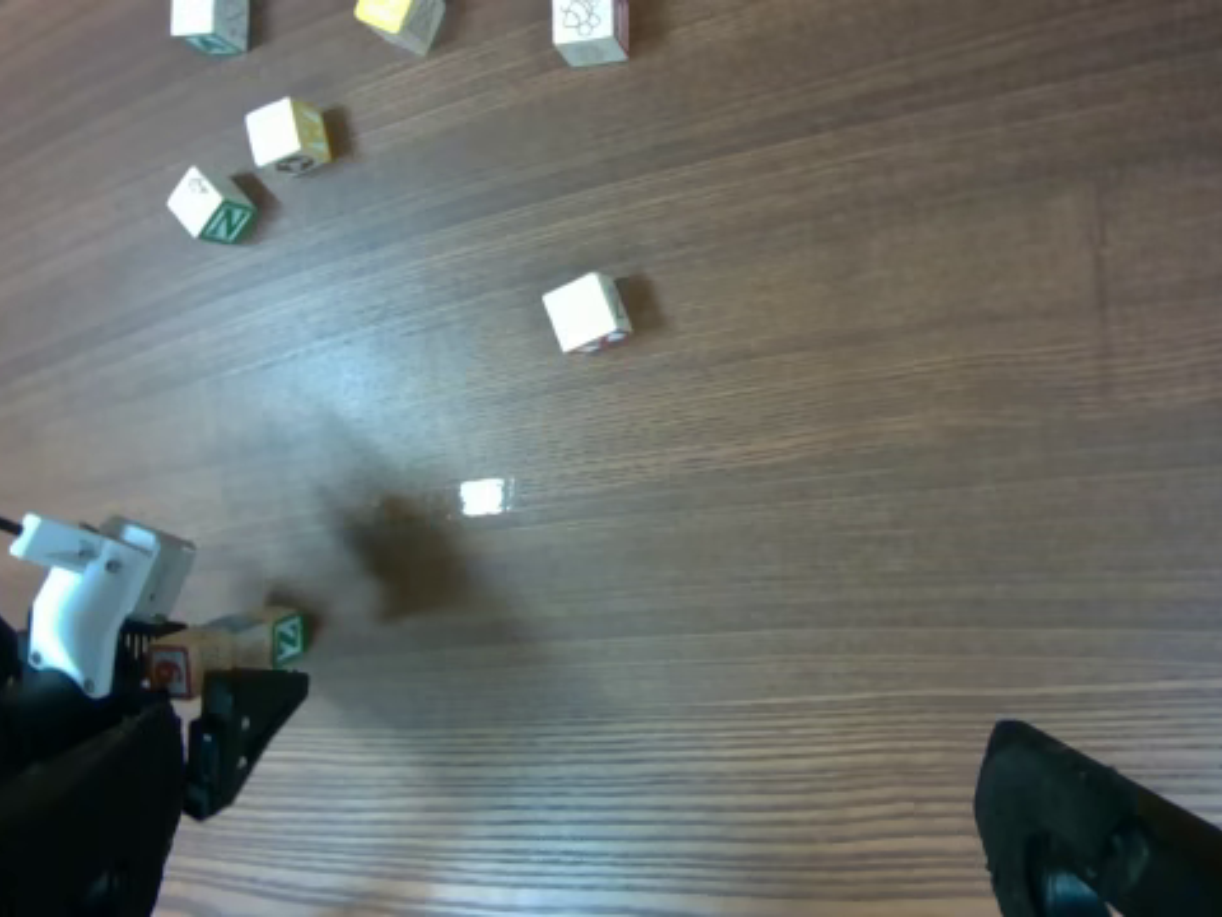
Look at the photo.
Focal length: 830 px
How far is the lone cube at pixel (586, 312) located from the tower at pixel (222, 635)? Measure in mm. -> 260 mm
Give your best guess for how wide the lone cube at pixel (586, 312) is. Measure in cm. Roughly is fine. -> 3 cm
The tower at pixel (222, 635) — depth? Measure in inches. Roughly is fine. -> 17 in
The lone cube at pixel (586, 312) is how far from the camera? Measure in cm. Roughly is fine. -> 40 cm
